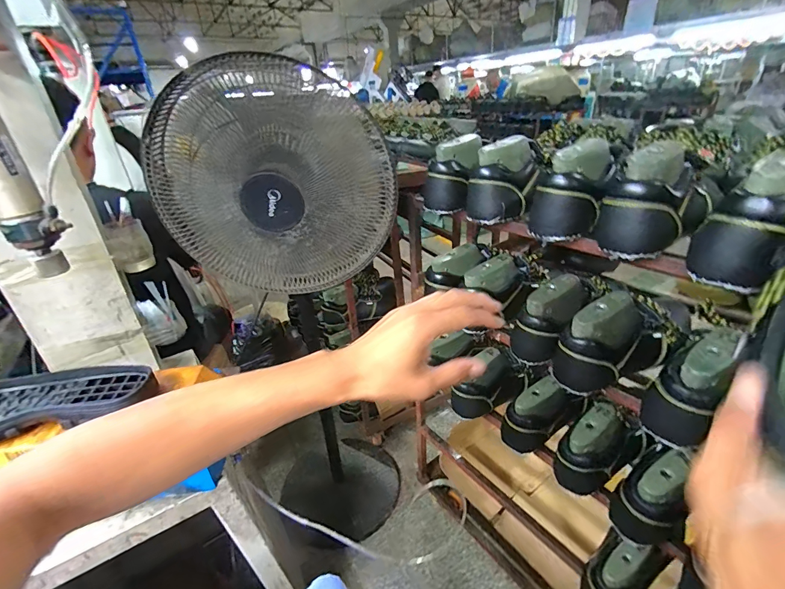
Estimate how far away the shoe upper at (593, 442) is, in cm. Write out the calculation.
Endpoints: (562, 487), (630, 419)
True span ≈ 16.2 cm
Span in pixels = √((630 - 562)² + (487 - 419)²) = 96 px
Focal length ≈ 380 px
Distance from the camera = focal length × true span / span in pixels = 380 × 16.2 / 96 = 64.1 cm
